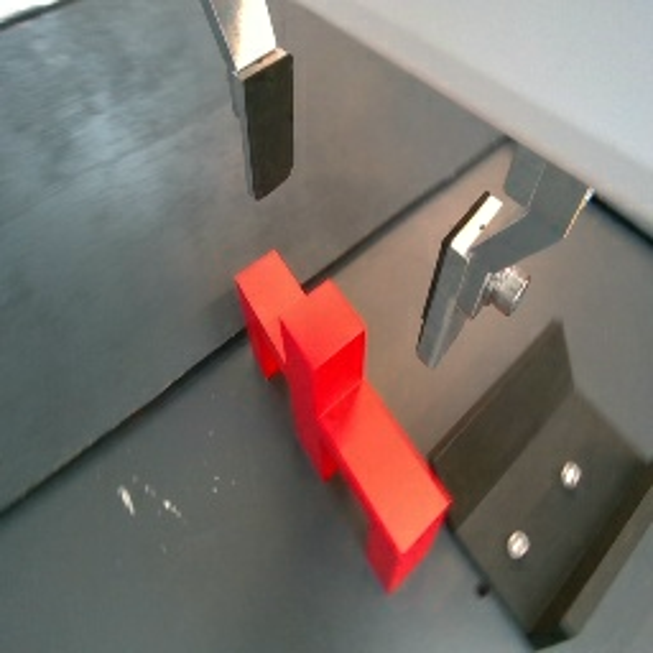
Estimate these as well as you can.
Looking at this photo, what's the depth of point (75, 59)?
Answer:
Approx. 10.4 in
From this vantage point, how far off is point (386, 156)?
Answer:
Approx. 13.9 in
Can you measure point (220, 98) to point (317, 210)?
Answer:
Approx. 3.8 in
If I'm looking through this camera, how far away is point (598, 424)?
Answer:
Approx. 10.2 in
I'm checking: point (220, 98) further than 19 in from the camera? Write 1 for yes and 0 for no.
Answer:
0
